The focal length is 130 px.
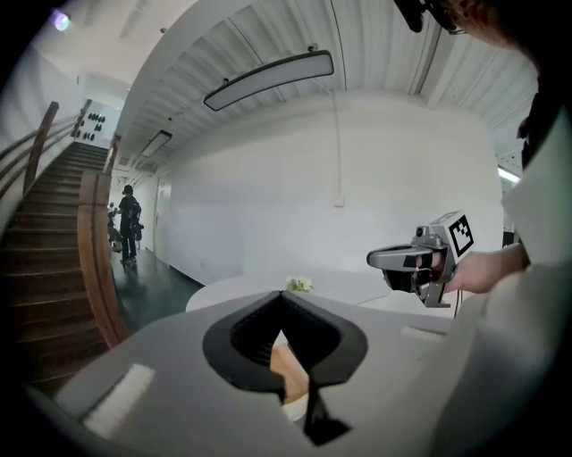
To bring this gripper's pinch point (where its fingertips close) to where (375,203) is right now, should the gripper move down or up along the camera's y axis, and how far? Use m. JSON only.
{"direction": "up", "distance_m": 0.248}

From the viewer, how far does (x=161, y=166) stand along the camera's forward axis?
2.61 metres

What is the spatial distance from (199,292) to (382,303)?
3.106 feet

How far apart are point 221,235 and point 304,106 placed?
184.7 centimetres

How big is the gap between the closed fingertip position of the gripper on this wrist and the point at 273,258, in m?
1.27

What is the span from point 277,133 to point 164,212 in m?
2.76

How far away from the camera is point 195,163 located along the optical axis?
1.94 m

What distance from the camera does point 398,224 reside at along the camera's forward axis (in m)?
0.92

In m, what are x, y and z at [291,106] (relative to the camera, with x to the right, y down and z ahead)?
(0.119, -1.415, 1.286)

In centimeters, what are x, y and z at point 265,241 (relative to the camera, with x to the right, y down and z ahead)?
(-16.4, 16.0, 138.6)

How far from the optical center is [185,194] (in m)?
2.02

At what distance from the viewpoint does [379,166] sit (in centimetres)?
97.4

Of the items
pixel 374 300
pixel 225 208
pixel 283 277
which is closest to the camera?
pixel 374 300

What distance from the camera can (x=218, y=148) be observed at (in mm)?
1721

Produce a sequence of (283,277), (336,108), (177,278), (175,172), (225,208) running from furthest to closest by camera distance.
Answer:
1. (175,172)
2. (177,278)
3. (225,208)
4. (336,108)
5. (283,277)

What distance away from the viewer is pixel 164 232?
2.38m

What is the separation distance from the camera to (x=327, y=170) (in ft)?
3.78

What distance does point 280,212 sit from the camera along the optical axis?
4.353 ft

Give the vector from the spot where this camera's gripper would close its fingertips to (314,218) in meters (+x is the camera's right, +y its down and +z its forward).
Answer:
(0.285, -0.125, 1.090)

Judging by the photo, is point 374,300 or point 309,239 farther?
point 309,239

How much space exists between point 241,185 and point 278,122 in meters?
0.86

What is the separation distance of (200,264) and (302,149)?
2.06m

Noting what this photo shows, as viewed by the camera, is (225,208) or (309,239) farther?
(225,208)

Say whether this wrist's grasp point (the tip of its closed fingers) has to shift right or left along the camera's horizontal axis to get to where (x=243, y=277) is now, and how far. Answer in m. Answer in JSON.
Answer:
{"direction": "left", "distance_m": 0.265}

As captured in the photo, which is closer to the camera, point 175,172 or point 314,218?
point 314,218

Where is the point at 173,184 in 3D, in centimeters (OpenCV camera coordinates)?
(-216.5, -84.2, 223.1)

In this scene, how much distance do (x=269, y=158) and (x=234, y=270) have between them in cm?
137.5
